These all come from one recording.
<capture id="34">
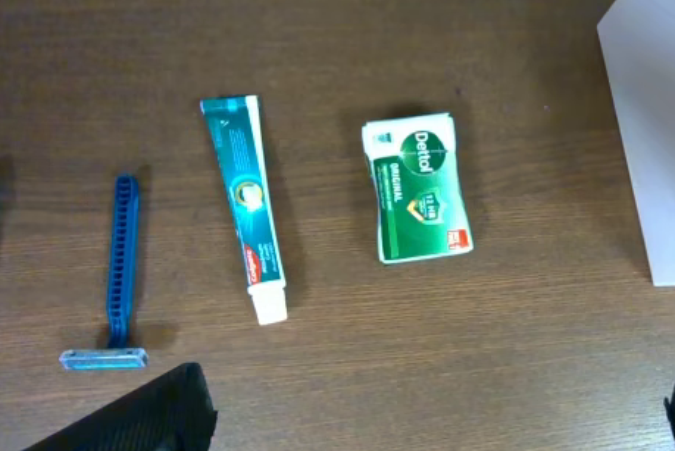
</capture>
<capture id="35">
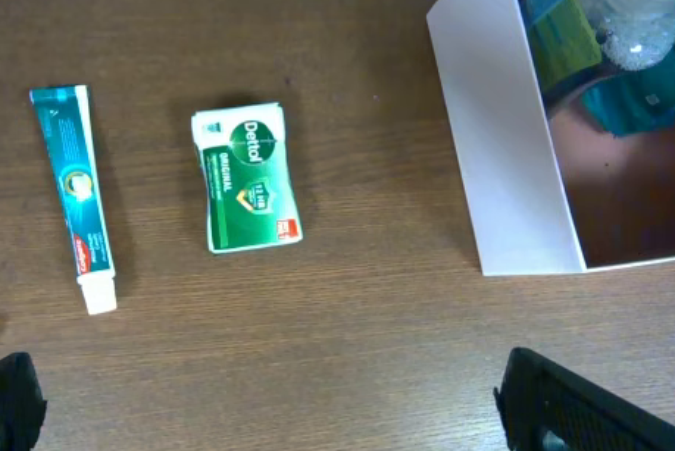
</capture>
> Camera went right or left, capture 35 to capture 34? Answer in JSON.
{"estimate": "left"}
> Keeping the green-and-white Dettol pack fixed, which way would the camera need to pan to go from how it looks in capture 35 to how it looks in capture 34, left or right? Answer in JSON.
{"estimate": "left"}
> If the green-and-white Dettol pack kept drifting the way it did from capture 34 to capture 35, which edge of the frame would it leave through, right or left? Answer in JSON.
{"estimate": "left"}
